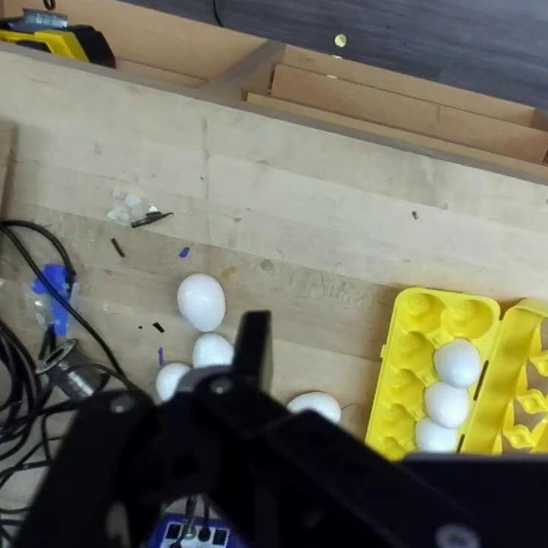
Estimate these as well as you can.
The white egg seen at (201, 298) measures 4.4 centimetres across.
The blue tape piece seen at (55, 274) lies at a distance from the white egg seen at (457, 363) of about 41.0 centimetres.
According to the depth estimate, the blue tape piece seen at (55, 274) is 56.4 centimetres from the camera.
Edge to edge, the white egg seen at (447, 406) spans 4.4 centimetres.
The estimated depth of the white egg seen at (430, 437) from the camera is 58.4 centimetres.
